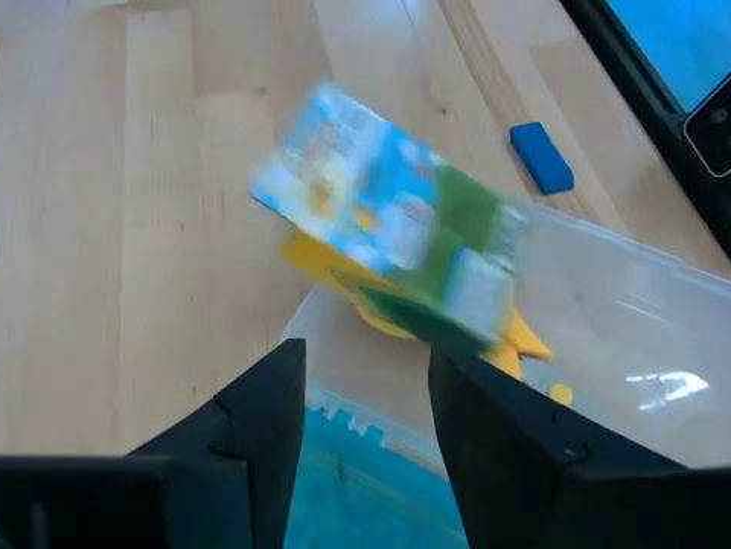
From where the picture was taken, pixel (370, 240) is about 19 centimeters away.
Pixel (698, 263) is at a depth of 28 centimeters.
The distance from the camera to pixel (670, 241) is 29 centimeters.
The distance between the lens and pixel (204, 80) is 33 centimeters.
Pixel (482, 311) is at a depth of 21 centimeters.
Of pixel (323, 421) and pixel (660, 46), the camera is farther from pixel (660, 46).
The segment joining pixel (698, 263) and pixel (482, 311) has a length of 16 centimeters.
